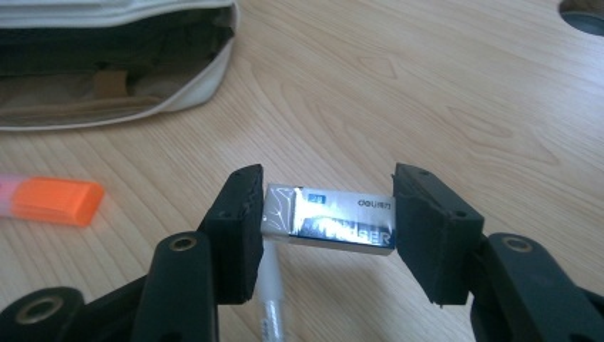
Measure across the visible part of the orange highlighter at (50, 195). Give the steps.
Physical size: about 2.3 cm
Edges: (48, 221), (52, 178)
Apparent size = sqrt((52 - 48)^2 + (221 - 178)^2) = 43 px
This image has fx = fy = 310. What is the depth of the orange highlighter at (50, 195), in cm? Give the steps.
Distance = focal length * physical size / apparent size = 310 * 2.3 / 43 = 16.6 cm
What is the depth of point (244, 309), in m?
0.14
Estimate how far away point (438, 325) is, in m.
0.13
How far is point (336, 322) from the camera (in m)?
0.13
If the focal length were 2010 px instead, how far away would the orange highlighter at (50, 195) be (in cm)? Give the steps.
Distance = focal length * physical size / apparent size = 2010 * 2.3 / 43 = 107.5 cm
